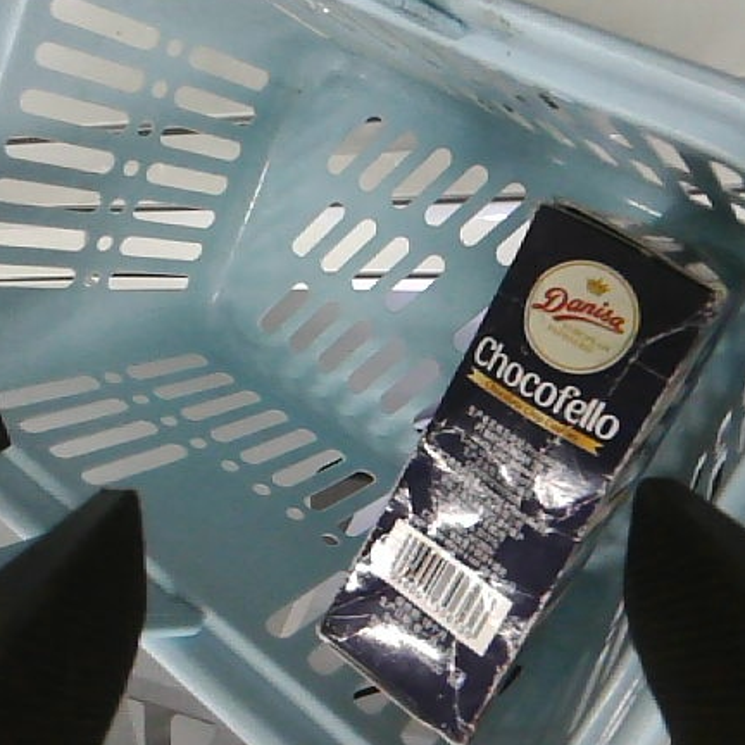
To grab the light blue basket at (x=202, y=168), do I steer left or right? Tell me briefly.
Left, I think.
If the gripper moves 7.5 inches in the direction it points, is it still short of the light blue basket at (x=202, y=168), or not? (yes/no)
Yes
